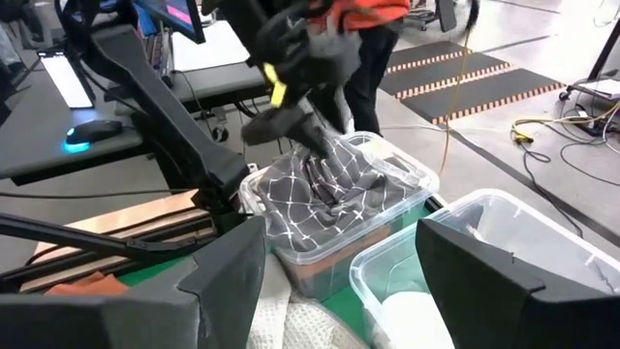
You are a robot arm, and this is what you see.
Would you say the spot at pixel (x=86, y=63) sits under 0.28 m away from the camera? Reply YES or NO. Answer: NO
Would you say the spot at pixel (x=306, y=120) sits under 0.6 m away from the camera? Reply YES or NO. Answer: YES
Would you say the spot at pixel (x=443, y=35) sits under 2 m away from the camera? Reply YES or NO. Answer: NO
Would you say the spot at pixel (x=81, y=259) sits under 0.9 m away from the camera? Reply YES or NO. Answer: YES
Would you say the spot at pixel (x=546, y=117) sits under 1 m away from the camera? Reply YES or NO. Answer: NO
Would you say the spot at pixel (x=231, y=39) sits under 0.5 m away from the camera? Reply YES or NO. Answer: NO
